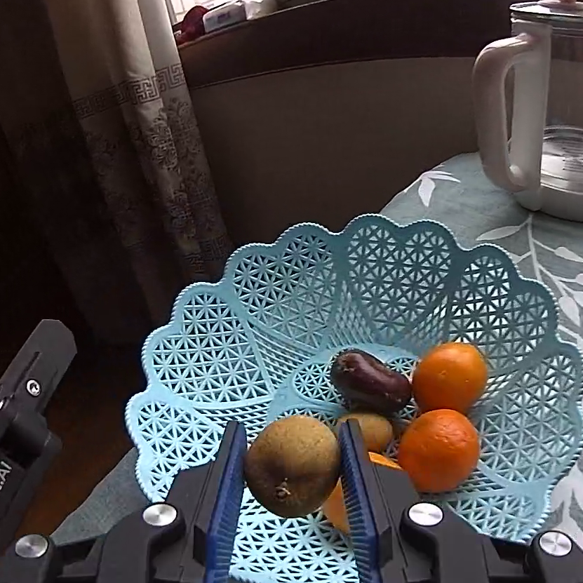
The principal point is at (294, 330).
Tell me the coordinates of the brownish-green kiwi in the camera's frame of reference, where the axes are x forward, y right, z up, in cm.
[10.6, 0.0, -3.6]
